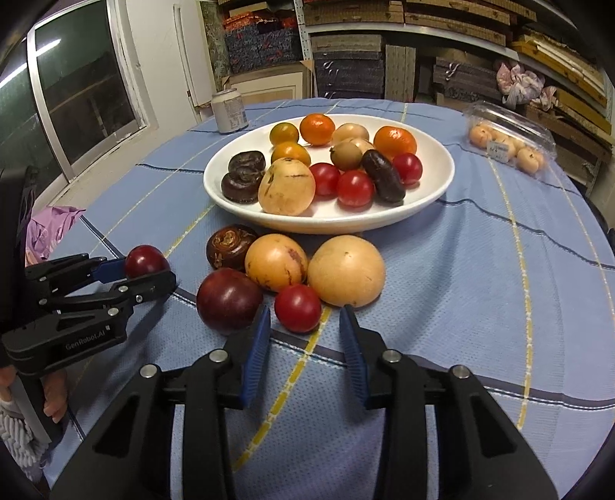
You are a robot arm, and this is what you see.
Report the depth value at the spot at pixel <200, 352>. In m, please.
0.130 metres
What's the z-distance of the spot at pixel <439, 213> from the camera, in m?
0.186 metres
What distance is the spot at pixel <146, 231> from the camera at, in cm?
23.0 centimetres
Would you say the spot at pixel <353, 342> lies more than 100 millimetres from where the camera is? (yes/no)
no
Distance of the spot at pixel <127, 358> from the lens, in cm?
12.8 centimetres
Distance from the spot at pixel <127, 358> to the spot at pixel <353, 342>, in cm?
16.5 centimetres
